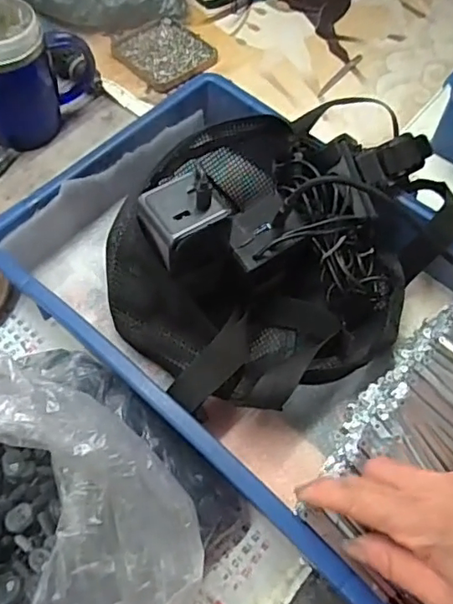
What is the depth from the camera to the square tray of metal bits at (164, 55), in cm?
66.2
